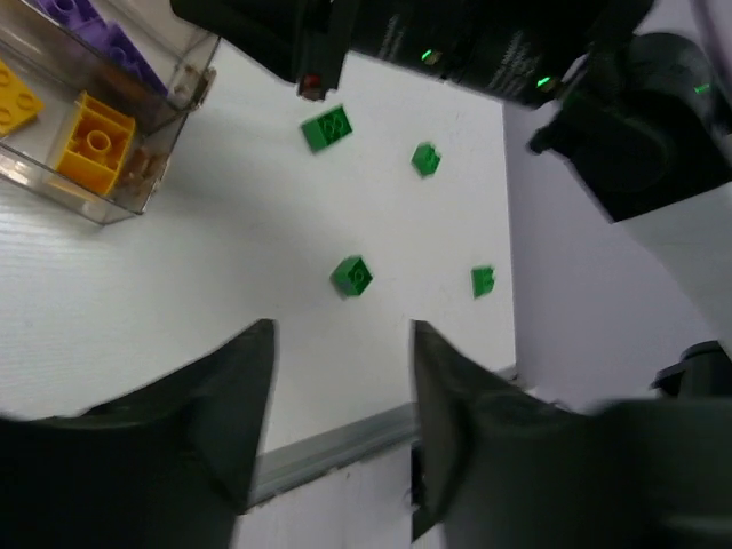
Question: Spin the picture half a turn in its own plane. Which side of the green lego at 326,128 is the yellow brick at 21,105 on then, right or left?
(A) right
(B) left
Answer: A

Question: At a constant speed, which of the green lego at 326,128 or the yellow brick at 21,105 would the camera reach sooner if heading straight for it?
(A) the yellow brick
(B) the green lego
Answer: A

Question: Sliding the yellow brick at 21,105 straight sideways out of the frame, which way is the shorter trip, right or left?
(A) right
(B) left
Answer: B

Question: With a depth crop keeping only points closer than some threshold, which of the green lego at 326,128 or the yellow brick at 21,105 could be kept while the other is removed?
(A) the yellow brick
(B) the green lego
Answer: A

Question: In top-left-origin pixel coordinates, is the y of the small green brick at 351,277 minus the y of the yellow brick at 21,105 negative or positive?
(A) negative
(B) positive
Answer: B

